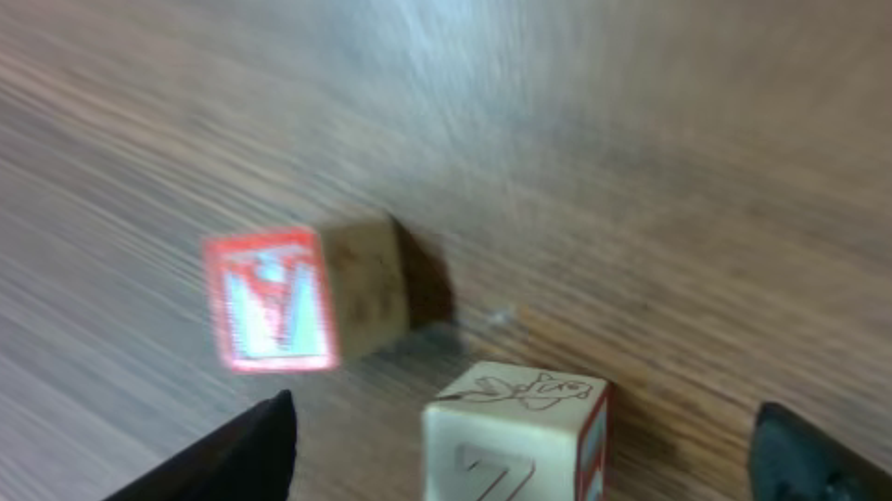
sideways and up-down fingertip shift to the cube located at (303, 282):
left by 45 mm, then up by 6 mm
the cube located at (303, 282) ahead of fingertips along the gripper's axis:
34 mm
